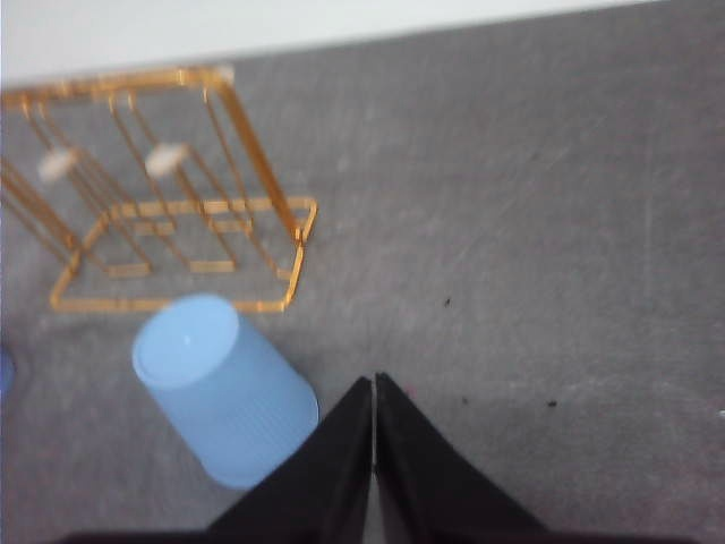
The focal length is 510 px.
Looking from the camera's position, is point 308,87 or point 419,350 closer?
point 419,350

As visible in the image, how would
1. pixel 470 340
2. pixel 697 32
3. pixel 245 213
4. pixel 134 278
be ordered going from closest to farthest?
1. pixel 470 340
2. pixel 134 278
3. pixel 245 213
4. pixel 697 32

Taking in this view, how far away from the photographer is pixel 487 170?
469mm

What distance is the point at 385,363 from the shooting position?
0.358 m

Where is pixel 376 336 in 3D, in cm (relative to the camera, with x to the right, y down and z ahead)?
(0.3, 4.8, 37.5)

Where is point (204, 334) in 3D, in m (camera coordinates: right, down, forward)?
(-0.087, 0.033, 0.265)

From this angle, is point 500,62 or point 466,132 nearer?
point 466,132

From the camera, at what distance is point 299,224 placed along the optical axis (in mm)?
469

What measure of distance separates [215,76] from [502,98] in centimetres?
32.4

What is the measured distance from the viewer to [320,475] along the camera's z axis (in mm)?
80

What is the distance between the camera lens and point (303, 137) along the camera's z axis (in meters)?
0.560

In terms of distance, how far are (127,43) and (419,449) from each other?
2.753ft

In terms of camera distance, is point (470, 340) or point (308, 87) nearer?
point (470, 340)

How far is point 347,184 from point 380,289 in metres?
0.138

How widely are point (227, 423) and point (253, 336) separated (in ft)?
0.155

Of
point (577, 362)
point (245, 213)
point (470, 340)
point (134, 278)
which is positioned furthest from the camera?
point (245, 213)

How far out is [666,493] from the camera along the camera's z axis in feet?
0.901

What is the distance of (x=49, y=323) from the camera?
0.446 m

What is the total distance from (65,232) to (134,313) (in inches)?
4.52

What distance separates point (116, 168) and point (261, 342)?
41.3 cm

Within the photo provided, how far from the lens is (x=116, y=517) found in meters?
0.322

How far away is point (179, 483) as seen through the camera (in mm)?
329

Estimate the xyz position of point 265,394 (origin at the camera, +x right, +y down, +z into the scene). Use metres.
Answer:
(-0.059, 0.069, 0.284)
